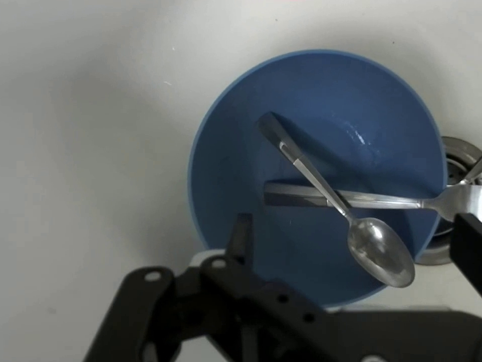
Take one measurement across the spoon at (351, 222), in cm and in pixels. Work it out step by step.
True size ≈ 15.8 cm
Edge pixels: (258, 129), (411, 282)
Apparent size = √((411 − 258)² + (282 − 129)²) = 216 px
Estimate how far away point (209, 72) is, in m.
0.29
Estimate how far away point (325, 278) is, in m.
0.28
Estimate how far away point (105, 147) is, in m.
0.28
